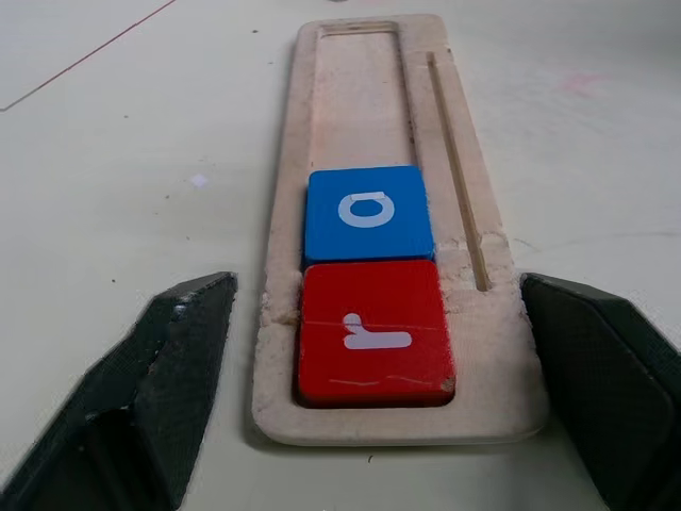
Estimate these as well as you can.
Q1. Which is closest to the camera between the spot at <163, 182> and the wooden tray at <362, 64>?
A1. spot at <163, 182>

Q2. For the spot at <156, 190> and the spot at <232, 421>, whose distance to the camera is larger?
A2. spot at <156, 190>

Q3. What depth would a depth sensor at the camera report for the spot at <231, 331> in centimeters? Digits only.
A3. 9.8

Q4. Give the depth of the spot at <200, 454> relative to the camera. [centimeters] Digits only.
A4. 8.3

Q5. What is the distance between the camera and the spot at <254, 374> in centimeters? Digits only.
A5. 9.0

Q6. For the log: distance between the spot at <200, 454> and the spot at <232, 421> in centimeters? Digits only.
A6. 0.8

